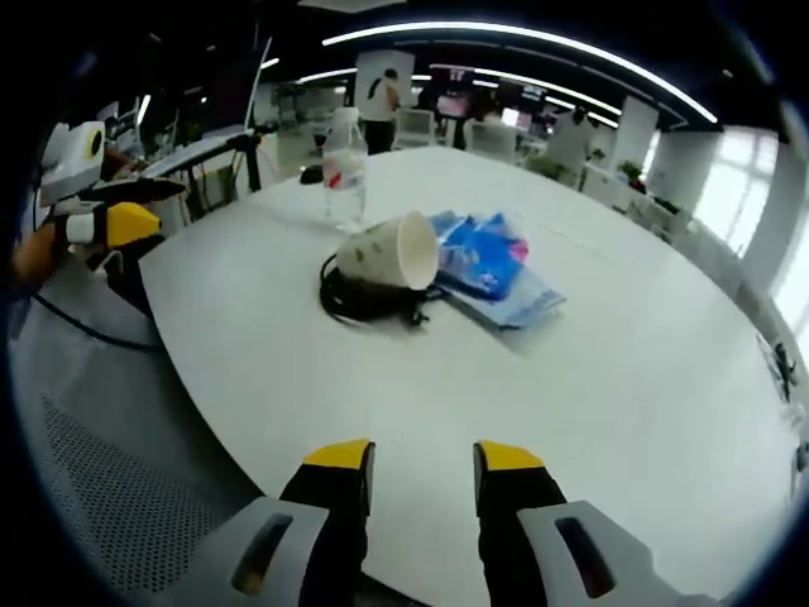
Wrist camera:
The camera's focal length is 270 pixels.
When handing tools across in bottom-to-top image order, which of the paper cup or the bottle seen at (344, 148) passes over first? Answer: the paper cup
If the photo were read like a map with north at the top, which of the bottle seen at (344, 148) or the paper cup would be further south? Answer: the paper cup
